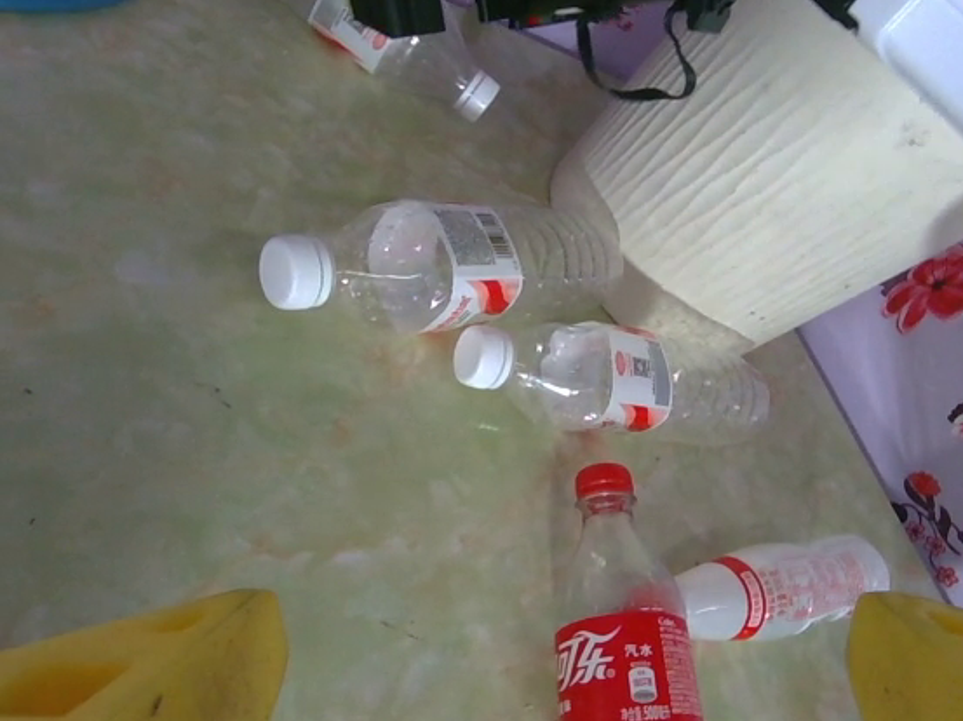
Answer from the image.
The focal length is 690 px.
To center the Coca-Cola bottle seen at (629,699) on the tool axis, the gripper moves 1.0 in to the right and 6.9 in down.
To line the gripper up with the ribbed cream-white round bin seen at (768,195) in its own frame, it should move 4.7 in to the right and 1.4 in down.
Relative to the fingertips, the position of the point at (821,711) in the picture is lower.
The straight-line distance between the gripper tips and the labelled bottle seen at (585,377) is 10.8 in.
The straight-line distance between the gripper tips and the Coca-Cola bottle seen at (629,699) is 8.1 in.
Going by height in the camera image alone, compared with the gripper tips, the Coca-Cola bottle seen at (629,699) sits lower.
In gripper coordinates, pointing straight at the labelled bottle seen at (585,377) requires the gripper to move down.
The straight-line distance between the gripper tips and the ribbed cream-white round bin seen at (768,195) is 14.3 in.
